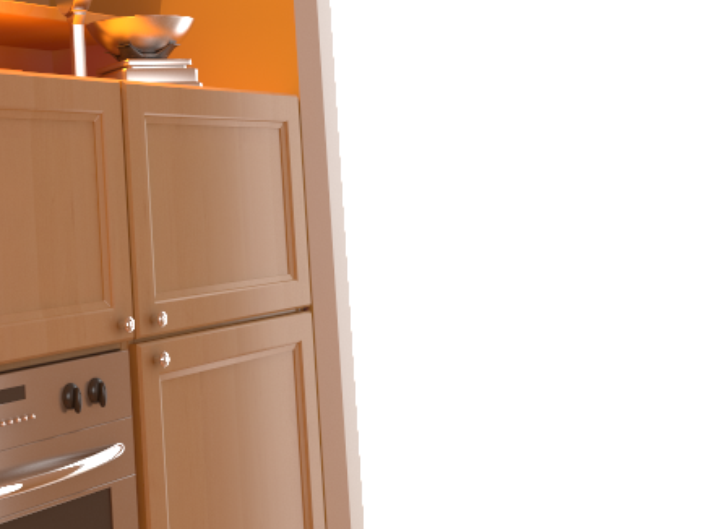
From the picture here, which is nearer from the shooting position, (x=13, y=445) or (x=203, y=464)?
(x=13, y=445)

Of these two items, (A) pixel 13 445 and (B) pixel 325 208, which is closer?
(A) pixel 13 445

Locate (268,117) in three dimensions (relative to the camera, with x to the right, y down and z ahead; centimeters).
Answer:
(-16, -27, 268)

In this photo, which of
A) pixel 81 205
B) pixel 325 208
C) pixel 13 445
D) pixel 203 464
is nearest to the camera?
pixel 13 445

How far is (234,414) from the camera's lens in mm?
2552

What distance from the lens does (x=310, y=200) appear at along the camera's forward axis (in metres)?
2.82

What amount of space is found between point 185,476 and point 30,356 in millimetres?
468

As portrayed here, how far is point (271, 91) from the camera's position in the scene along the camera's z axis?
282cm

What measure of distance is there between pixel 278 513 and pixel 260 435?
0.16 m

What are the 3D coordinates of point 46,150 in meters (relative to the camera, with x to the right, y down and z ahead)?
(-0.45, -0.17, 2.09)

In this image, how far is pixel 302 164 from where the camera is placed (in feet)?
9.19

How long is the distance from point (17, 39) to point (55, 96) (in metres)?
0.78

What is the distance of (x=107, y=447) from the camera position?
2.20 m

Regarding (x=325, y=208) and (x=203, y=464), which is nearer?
(x=203, y=464)

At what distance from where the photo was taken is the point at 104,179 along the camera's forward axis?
7.25 ft

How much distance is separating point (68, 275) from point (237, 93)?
592 mm

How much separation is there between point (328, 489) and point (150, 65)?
0.91m

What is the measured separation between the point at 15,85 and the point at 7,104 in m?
0.04

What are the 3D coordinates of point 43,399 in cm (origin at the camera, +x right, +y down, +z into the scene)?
(-45, 19, 206)

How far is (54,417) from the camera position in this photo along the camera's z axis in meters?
2.08

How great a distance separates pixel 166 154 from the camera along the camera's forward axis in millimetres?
2383

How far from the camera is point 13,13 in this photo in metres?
2.48

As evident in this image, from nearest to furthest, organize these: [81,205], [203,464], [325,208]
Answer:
[81,205] < [203,464] < [325,208]
